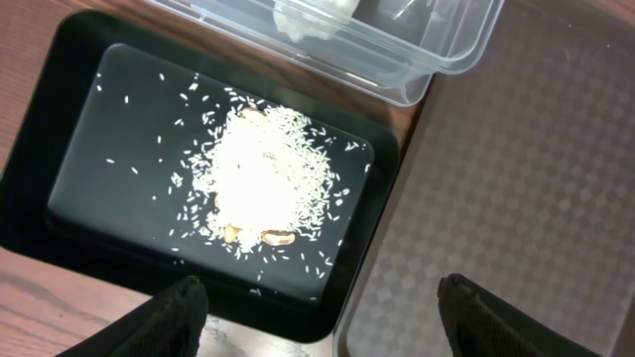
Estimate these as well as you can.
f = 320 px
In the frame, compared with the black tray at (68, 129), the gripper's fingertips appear lower.
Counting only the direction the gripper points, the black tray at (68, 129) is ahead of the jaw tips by 18.5 cm.
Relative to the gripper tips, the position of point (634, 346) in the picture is lower.
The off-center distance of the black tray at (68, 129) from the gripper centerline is 20.8 cm to the left.
